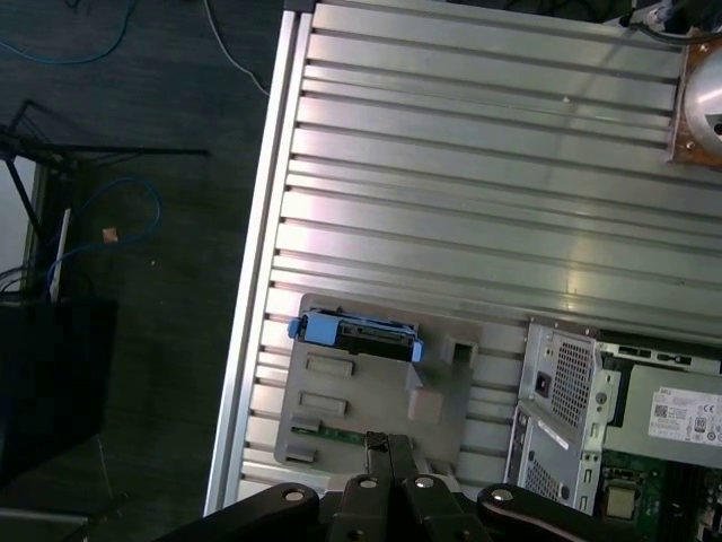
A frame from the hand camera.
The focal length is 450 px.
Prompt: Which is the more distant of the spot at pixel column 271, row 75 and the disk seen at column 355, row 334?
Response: spot at pixel column 271, row 75

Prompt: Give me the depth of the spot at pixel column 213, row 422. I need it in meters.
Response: 1.389

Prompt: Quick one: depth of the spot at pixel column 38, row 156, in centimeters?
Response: 116.4

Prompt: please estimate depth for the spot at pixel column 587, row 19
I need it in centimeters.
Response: 138.2

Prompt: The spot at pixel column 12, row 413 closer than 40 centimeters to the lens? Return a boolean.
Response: False

